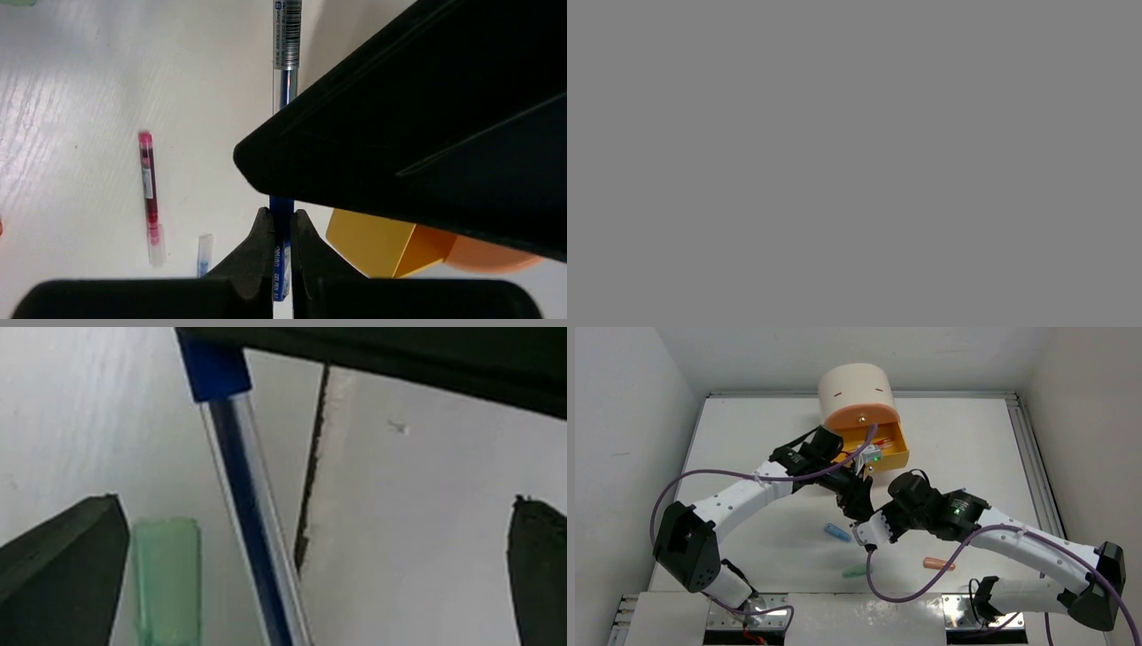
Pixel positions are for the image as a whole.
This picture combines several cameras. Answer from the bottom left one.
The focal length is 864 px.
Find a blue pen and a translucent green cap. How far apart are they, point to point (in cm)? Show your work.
Blue pen: at (225, 433), depth ≈ 14.6 cm
Translucent green cap: at (166, 627), depth ≈ 33.5 cm
Offset across the image ≈ 9.5 cm
Depth offset = 33.5 - 14.6 = 18.9 cm
Total distance = √(offset across the image² + depth offset²) = √(9.5² + 18.9²) = 21.2 cm
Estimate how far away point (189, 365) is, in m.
0.145
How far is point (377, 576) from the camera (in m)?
0.404
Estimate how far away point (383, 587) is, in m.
0.406
